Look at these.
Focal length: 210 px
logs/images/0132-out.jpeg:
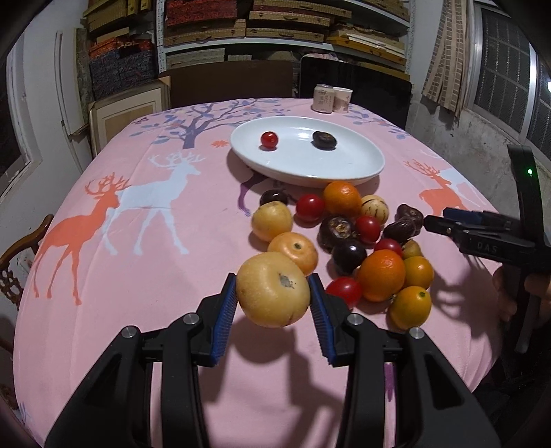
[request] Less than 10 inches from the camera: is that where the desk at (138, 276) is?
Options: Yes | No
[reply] Yes
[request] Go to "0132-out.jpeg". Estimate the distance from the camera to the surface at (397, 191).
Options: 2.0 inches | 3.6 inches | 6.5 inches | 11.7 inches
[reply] 11.7 inches
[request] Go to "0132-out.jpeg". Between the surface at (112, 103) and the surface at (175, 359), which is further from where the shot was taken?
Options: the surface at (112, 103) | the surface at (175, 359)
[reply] the surface at (112, 103)
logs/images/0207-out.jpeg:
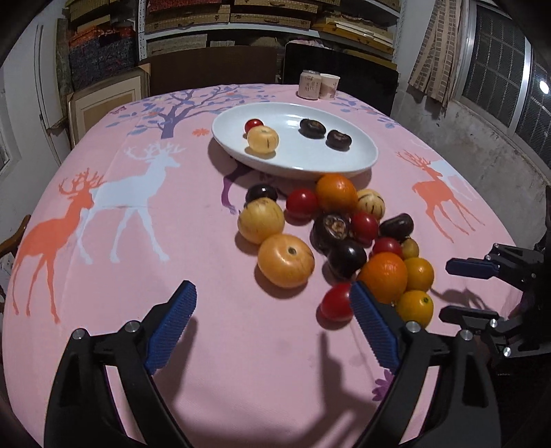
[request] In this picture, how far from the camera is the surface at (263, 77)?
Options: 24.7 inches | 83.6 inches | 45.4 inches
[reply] 45.4 inches
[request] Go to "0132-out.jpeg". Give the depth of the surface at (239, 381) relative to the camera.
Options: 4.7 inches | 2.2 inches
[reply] 4.7 inches
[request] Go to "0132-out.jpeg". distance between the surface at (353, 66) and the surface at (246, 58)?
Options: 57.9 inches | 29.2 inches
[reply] 29.2 inches
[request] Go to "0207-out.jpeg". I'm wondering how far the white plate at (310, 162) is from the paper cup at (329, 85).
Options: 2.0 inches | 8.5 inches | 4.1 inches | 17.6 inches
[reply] 17.6 inches
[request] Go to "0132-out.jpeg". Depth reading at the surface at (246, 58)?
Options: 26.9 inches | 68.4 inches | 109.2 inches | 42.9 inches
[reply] 42.9 inches
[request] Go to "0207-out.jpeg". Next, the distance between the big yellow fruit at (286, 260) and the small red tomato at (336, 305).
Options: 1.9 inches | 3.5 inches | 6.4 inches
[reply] 1.9 inches
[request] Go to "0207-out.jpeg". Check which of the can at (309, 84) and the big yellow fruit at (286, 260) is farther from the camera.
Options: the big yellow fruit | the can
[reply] the can
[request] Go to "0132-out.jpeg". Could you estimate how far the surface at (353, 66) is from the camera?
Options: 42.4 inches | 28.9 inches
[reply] 42.4 inches
